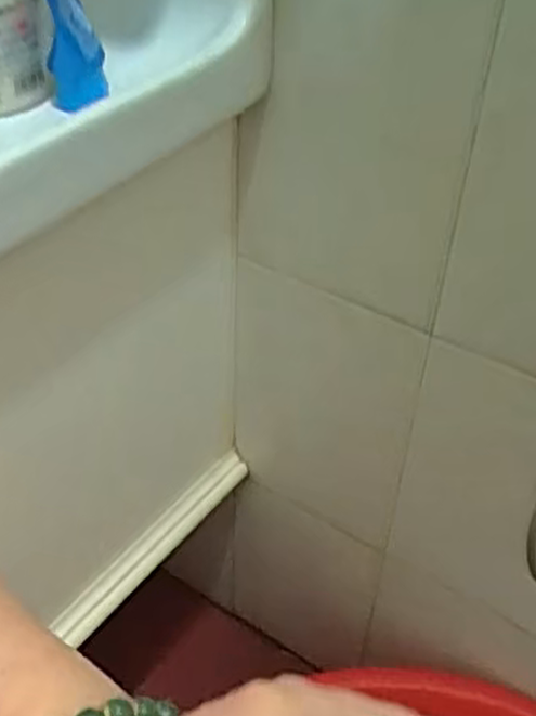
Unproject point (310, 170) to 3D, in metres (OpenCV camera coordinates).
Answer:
(0.036, -0.163, 0.766)

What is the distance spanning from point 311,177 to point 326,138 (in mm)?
57

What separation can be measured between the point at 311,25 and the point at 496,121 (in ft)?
0.46

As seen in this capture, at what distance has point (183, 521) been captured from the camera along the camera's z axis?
88.7 centimetres

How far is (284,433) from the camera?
0.87 m

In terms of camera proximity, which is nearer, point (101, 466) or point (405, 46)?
point (405, 46)

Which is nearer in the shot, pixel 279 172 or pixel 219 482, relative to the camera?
pixel 279 172

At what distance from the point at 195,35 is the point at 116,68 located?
4.23 inches

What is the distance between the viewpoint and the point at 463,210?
1.965 feet

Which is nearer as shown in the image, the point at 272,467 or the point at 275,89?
the point at 275,89

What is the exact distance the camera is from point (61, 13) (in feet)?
1.95

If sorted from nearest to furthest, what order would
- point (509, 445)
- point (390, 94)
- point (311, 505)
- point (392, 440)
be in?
point (390, 94)
point (509, 445)
point (392, 440)
point (311, 505)

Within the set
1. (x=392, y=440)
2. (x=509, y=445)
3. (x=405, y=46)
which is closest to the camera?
(x=405, y=46)

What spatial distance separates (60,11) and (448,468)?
1.607ft

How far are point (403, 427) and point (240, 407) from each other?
18.6cm

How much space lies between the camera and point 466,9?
1.708ft

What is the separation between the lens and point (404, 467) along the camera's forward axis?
0.81 meters

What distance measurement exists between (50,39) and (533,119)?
328mm

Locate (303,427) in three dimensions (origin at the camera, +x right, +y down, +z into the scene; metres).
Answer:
(0.035, 0.070, 0.853)

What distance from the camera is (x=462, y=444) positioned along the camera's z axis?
74.8cm

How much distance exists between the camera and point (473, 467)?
29.84 inches

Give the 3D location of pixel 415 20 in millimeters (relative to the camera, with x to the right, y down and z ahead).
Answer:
(87, -202, 535)

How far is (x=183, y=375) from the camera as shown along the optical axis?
798mm
